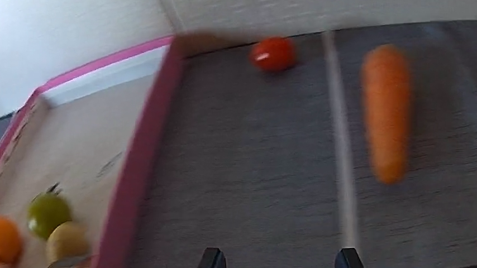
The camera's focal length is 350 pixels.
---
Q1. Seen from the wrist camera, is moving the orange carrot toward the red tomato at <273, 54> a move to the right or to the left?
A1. left

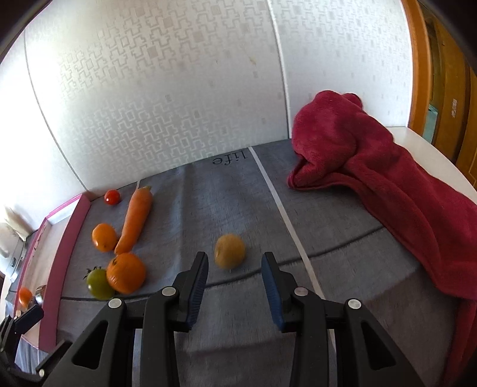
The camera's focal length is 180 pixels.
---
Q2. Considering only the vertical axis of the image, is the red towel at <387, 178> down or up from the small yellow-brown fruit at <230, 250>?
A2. up

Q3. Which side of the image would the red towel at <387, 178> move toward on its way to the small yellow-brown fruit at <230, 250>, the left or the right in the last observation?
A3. left

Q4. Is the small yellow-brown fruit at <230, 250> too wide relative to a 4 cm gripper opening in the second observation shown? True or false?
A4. false

